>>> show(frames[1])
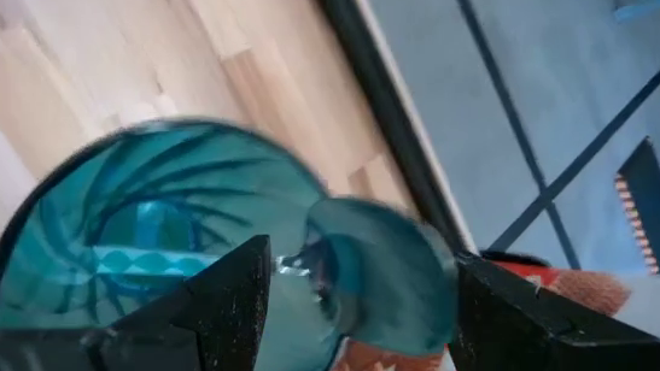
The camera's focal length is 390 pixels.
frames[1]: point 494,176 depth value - 5.6 ft.
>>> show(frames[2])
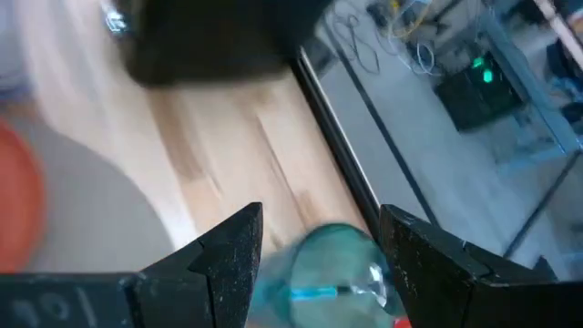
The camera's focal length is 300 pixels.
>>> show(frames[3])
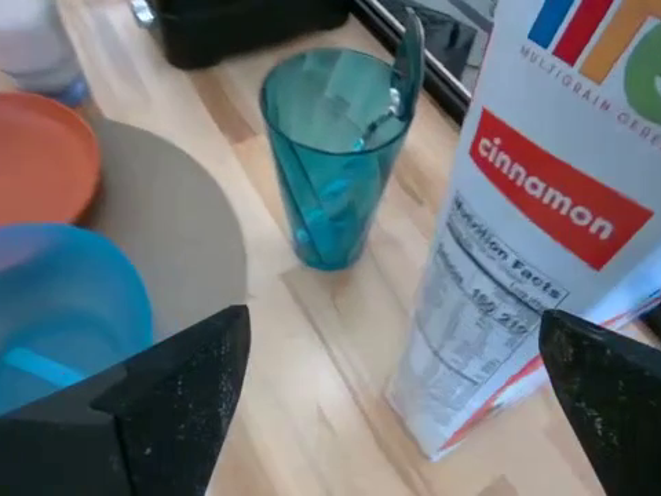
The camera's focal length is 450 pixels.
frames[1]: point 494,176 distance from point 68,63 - 5.6 ft.
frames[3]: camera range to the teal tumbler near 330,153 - 0.8 ft.
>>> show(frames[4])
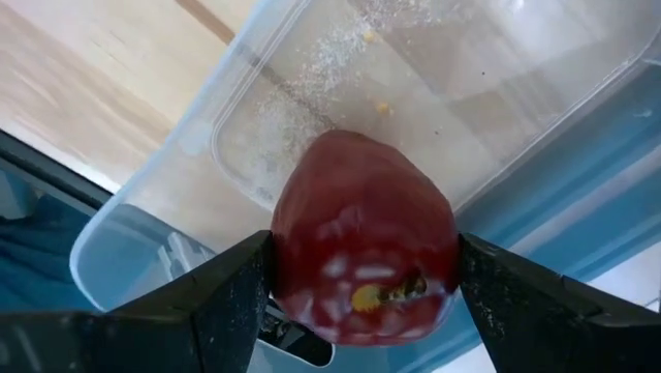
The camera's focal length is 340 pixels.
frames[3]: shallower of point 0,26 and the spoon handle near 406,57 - The spoon handle near 406,57.
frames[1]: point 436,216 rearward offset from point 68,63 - 0.4 ft.
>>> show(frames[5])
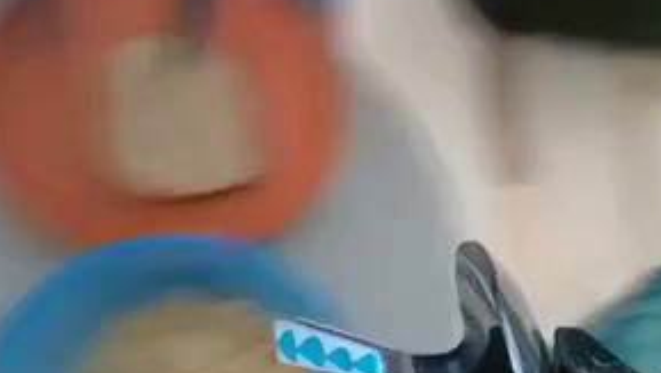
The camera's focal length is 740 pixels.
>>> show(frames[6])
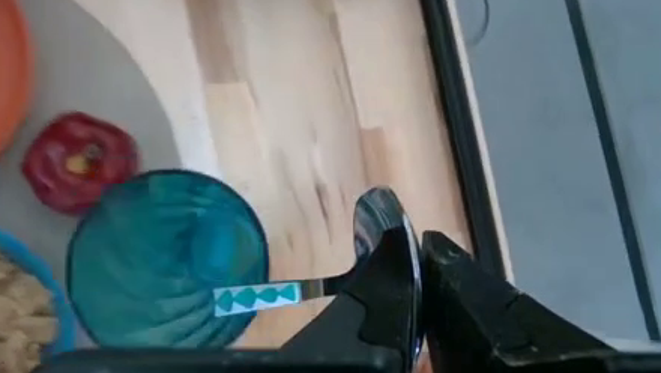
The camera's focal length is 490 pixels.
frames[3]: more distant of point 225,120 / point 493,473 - Point 225,120.
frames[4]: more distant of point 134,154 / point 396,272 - Point 134,154.
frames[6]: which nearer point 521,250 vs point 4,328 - Point 4,328.
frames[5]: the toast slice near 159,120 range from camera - 1.5 ft.
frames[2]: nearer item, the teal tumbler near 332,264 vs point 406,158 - The teal tumbler near 332,264.
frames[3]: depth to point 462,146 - 0.4 ft.
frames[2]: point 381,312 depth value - 0.7 ft.
